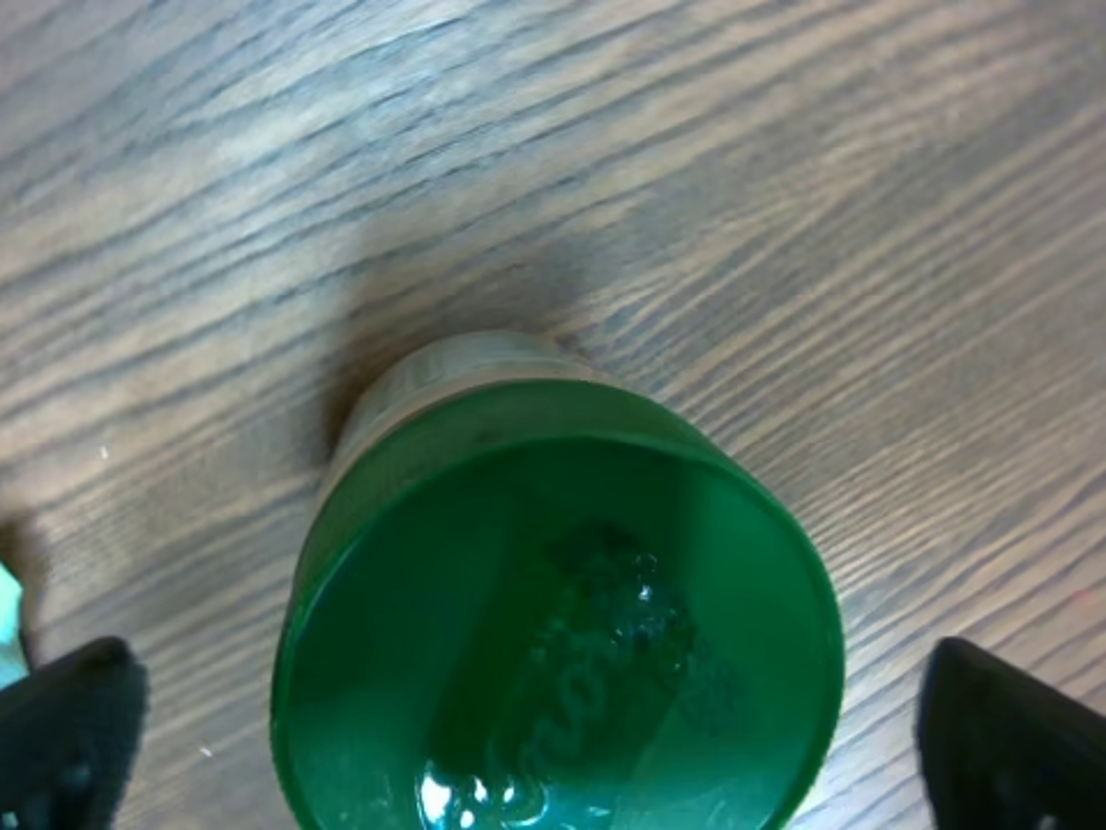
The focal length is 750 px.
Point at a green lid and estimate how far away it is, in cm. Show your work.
Location: (558, 660)
Edge pixels: (291, 605), (835, 605)
Apparent size = 835 - 291 = 544 px
Physical size ~ 6.4 cm
Depth = focal length * physical size / apparent size = 750 * 6.4 / 544 = 8.8 cm
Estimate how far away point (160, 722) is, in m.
0.165
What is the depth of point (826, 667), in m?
0.090
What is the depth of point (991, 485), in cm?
18.2
